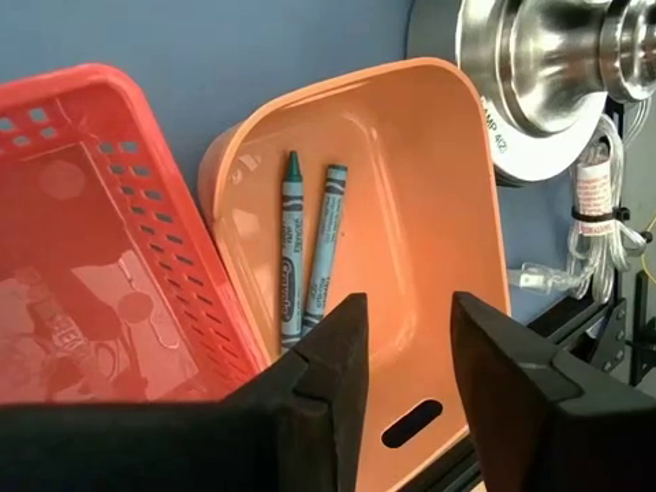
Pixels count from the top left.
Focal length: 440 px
Relative to the camera, the orange tray @ (383, 219) sits at a depth of 9 in.
Of the point at (163, 73) and the point at (432, 45), the more remote from the camera is the point at (432, 45).
In this image, the depth of the point at (331, 275) is roughly 8 in.
The camera is separated from the point at (428, 204) by 8 in.
Of the point at (174, 418) and the point at (347, 84), the one nearer the lens is the point at (174, 418).
In this image, the depth of the point at (201, 241) is roughly 5 in.
The real-world distance between the point at (174, 418) and the orange tray @ (383, 219) is approximately 7 in.
Between the point at (432, 45) and the point at (201, 241), the distance is 5 in.
